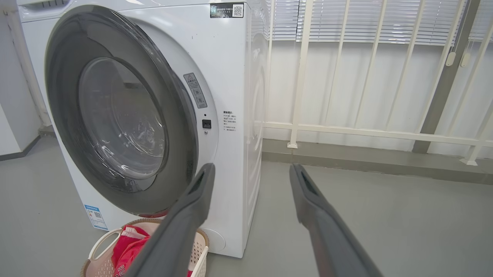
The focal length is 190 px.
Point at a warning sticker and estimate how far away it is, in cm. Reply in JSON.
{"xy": [190, 80], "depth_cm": 43.6}
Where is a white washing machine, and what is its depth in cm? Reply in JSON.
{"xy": [149, 64], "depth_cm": 34.5}
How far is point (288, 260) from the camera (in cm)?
60.8
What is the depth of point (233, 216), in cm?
52.9
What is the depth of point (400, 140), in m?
1.276
